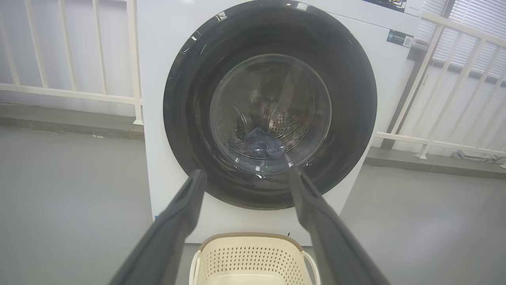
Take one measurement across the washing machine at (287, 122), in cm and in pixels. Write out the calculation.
Actual size ~ 55.0 cm
Edge pixels: (144, 122), (378, 122)
Size in the image = 378 - 144 = 234 px
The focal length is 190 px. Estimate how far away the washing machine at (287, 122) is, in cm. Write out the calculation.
Distance from the camera = focal length * actual size / size in the image = 190 * 55.0 / 234 = 44.7 cm
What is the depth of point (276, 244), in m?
0.573
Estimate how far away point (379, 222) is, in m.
0.923
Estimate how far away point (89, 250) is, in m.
0.570
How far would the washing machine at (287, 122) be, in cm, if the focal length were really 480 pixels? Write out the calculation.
Distance from the camera = focal length * actual size / size in the image = 480 * 55.0 / 234 = 112.8 cm
